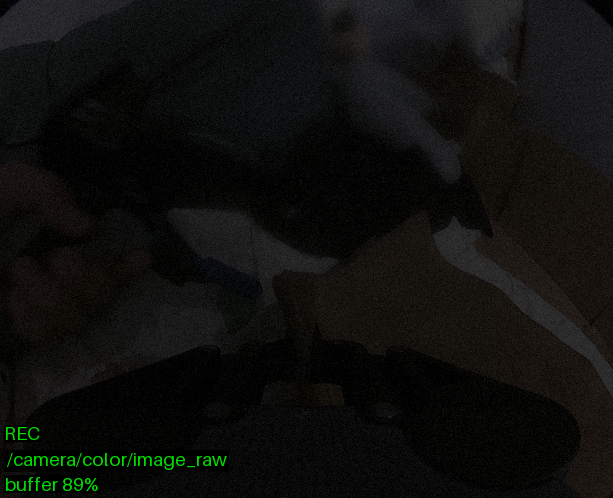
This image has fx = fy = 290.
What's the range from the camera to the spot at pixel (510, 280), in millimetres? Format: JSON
{"answer_mm": 350}

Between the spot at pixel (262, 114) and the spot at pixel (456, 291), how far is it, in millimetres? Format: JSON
{"answer_mm": 378}

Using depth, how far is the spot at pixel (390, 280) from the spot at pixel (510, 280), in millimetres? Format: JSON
{"answer_mm": 225}

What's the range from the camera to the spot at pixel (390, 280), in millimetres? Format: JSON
{"answer_mm": 295}

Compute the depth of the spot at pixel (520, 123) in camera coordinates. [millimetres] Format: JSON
{"answer_mm": 390}

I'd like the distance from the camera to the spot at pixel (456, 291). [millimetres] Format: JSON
{"answer_mm": 289}

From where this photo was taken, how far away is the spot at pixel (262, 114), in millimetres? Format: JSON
{"answer_mm": 405}

